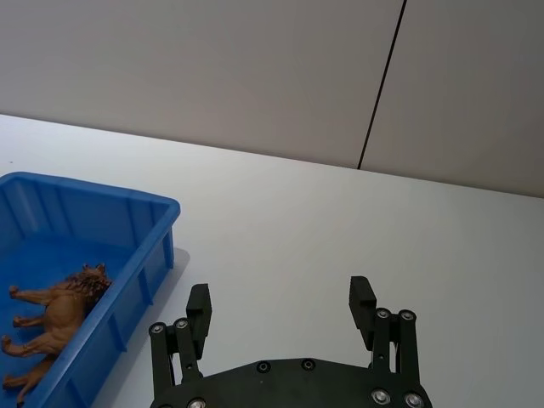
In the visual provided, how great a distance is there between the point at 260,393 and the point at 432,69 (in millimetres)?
488

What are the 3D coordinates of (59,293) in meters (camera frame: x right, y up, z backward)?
(-0.171, -0.073, -0.269)

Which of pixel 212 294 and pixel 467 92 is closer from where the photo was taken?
pixel 212 294

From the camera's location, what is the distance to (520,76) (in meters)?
0.447

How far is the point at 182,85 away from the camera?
0.525 m

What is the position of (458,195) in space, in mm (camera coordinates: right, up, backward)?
(288, 14, -509)

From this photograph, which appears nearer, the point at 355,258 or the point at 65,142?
the point at 355,258

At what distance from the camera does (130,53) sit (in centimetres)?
51.0

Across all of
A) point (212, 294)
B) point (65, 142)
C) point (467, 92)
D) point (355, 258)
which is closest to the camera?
point (212, 294)

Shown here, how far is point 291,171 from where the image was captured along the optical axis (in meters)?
0.522

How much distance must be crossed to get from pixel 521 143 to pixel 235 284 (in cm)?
47.4

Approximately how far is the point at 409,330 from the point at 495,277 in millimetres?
314

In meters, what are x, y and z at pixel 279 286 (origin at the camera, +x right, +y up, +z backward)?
(0.009, -0.085, -0.345)

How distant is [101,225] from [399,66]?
0.431m

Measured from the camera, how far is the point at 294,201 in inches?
18.13

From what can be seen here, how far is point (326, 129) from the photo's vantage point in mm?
532

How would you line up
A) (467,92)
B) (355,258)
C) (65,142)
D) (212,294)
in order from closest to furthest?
1. (212,294)
2. (355,258)
3. (467,92)
4. (65,142)

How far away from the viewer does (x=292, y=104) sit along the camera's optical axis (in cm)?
51.7

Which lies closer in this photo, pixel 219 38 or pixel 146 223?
pixel 146 223

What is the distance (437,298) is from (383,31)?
34.4cm

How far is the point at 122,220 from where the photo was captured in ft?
1.103

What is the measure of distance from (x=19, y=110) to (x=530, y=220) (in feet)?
2.787

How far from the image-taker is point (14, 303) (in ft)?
0.957
